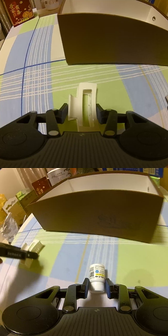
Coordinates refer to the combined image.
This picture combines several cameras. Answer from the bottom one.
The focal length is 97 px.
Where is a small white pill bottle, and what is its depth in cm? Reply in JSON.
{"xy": [97, 277], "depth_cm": 12.9}
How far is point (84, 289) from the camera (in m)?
0.10
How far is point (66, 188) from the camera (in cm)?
33.1
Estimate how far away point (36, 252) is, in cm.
23.7
